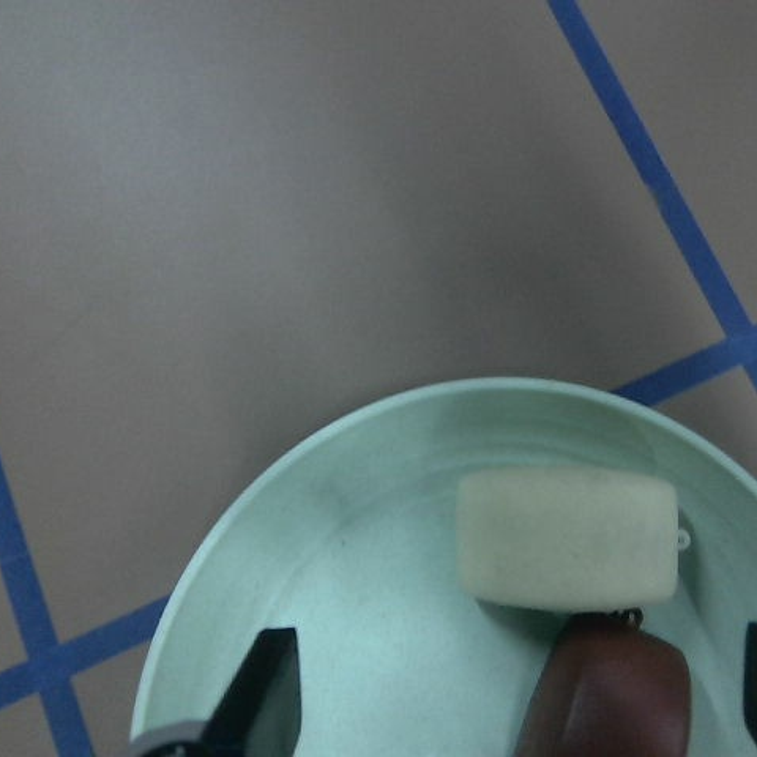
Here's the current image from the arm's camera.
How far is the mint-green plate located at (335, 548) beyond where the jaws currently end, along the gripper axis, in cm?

6.0 centimetres more.

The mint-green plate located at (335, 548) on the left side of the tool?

yep

